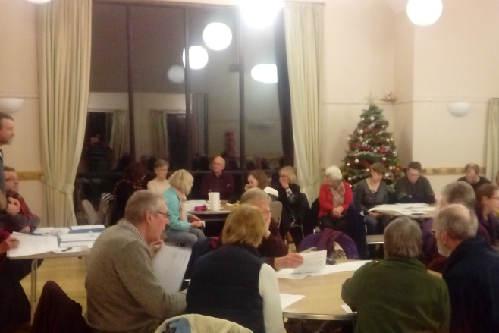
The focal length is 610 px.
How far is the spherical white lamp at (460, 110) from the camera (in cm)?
918.8
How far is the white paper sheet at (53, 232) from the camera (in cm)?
550.2
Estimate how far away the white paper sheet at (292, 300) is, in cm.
319.1
